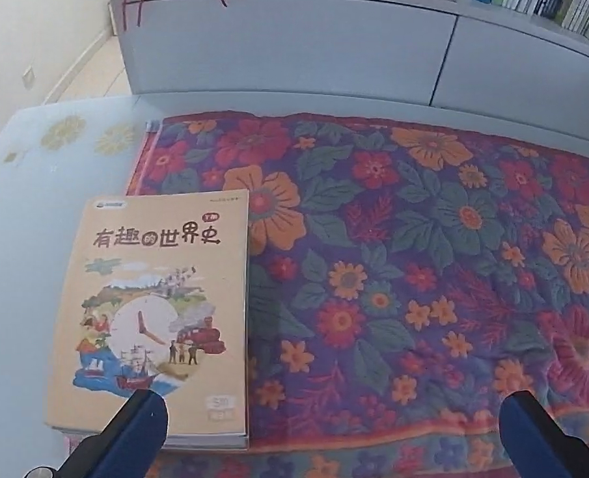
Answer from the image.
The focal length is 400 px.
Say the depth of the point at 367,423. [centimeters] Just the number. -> 31.4
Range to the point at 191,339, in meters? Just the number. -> 0.295
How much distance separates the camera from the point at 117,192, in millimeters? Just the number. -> 482
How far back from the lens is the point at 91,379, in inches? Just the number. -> 10.7
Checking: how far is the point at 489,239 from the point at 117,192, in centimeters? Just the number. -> 46.7
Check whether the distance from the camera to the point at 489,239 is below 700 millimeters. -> Yes
